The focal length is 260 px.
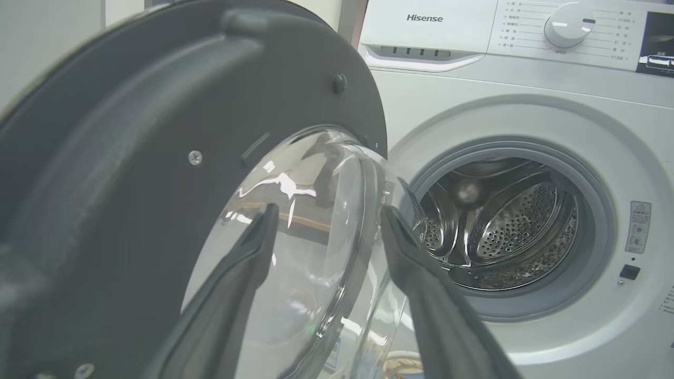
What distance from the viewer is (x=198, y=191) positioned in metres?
0.124

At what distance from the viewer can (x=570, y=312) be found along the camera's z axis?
43.5 centimetres

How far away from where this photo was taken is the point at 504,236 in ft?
2.524

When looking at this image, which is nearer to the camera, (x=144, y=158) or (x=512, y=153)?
(x=144, y=158)

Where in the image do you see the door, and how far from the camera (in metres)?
[157,132], 0.108 metres

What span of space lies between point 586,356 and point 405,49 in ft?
1.999

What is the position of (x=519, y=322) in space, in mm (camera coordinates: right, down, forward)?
(344, 261, 470)

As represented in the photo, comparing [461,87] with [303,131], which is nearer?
[303,131]

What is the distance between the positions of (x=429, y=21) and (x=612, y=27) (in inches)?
9.94

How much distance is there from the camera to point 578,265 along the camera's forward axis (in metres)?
0.421

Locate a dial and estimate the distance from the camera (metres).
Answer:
(568, 26), 0.344 metres

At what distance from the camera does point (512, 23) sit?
38.0 cm

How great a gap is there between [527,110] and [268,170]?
414 mm

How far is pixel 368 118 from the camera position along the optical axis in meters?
0.265

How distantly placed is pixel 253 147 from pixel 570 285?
56.0cm

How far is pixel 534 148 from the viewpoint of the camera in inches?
15.62

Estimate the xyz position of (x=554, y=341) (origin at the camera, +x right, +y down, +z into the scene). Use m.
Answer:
(0.399, 0.289, 0.451)

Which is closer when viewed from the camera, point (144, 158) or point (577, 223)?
point (144, 158)

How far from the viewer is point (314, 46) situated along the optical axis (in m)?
0.172
